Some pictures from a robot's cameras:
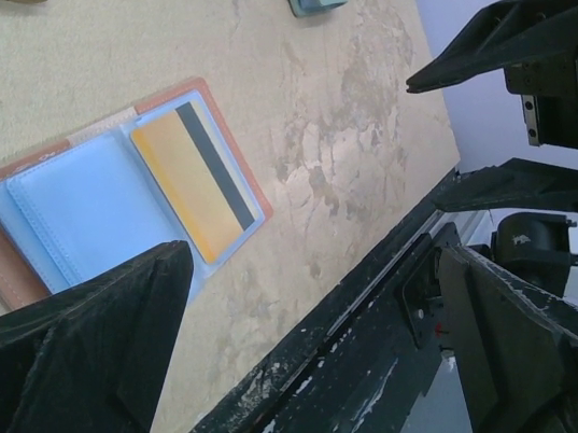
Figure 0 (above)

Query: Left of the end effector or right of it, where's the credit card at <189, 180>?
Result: left
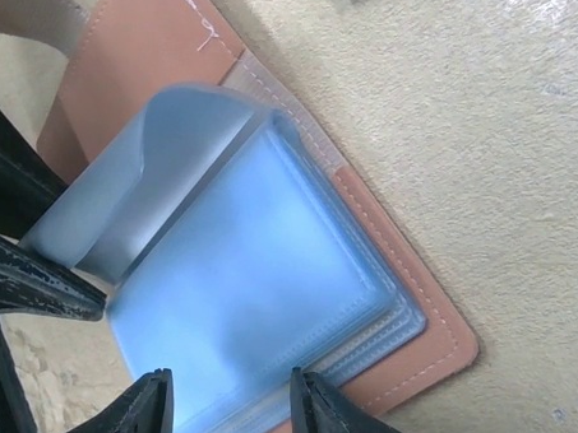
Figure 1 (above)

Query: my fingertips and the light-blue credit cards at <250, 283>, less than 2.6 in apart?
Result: yep
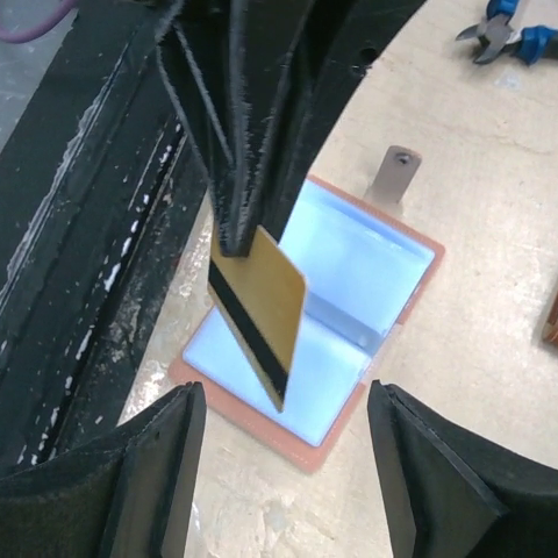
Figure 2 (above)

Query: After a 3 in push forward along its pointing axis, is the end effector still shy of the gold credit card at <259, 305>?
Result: nope
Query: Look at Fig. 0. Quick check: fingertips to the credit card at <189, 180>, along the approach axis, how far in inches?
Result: 4
